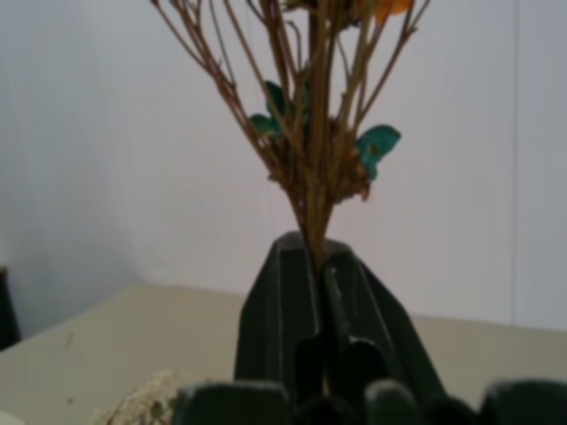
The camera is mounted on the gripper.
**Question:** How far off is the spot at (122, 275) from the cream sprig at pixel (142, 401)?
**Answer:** about 63.9cm

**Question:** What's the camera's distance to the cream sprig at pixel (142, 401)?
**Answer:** about 34.5cm

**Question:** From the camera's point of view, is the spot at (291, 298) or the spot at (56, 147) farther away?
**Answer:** the spot at (56, 147)

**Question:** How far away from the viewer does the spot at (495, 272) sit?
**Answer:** about 53.9cm

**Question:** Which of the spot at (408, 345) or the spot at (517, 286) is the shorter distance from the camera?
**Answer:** the spot at (408, 345)

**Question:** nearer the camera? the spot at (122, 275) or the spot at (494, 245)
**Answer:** the spot at (494, 245)

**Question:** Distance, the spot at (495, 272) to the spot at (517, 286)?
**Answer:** about 3.6cm

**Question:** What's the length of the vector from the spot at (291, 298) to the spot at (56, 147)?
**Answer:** about 106.3cm

